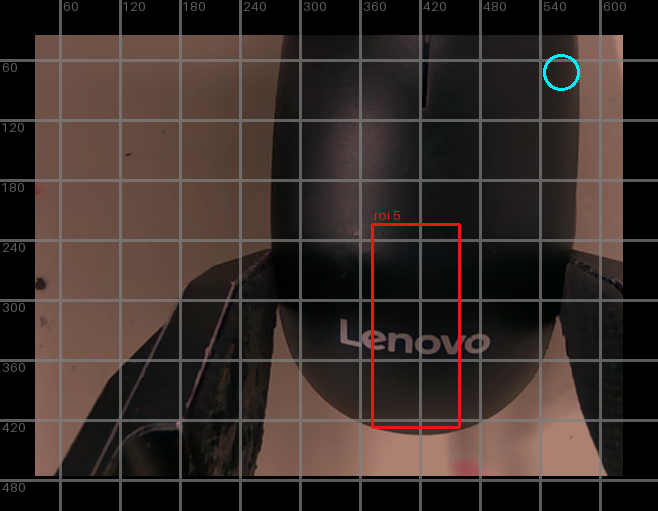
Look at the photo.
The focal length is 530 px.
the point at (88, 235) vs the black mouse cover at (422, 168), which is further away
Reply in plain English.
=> Farther: the point at (88, 235)
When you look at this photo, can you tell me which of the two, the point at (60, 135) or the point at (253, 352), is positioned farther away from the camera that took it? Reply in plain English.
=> The more distant is the point at (60, 135).
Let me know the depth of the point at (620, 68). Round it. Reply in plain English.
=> The camera is 5in from the point at (620, 68).
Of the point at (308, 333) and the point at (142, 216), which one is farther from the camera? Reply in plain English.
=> The farther one is the point at (142, 216).
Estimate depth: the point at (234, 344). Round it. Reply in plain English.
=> Somewhere near 3in.
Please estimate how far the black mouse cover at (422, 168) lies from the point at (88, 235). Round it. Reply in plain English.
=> Looks like 4in.
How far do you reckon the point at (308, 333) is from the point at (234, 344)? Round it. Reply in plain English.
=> Looks like 1in.
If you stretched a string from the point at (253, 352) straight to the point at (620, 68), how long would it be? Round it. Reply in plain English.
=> Around 4in.
